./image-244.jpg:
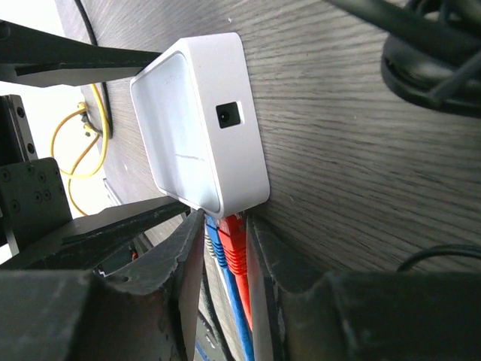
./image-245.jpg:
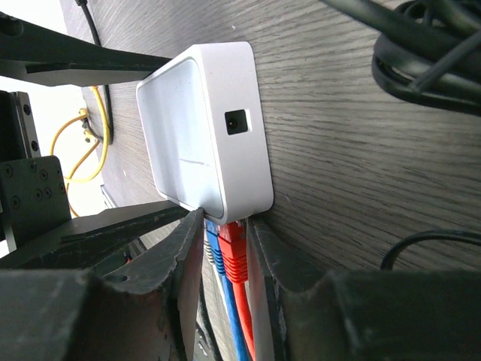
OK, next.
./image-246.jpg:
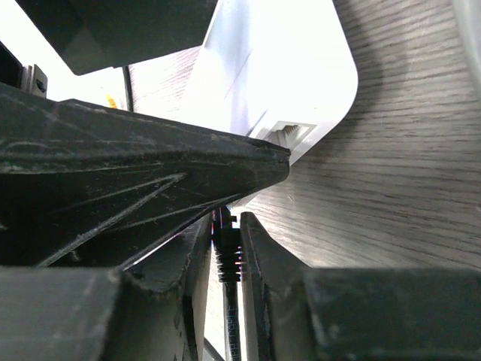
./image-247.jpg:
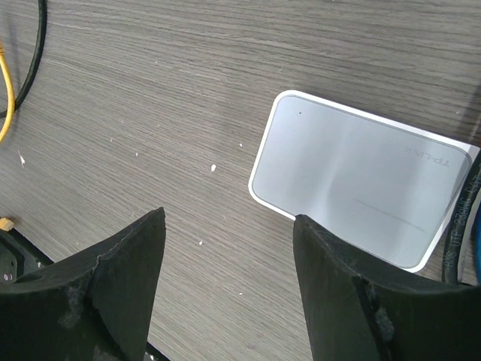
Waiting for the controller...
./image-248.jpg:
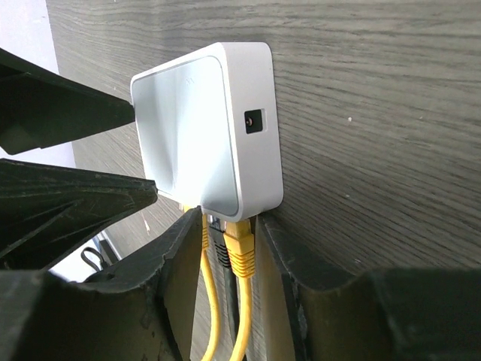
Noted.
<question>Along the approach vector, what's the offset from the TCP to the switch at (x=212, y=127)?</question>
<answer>0.6 in</answer>
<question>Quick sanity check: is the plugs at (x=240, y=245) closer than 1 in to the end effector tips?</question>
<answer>yes</answer>
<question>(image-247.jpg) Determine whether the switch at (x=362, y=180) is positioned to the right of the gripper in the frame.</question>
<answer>yes</answer>
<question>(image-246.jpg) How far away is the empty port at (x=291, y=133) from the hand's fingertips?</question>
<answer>2.4 in</answer>
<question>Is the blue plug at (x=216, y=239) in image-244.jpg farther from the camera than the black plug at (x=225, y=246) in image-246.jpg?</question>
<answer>yes</answer>
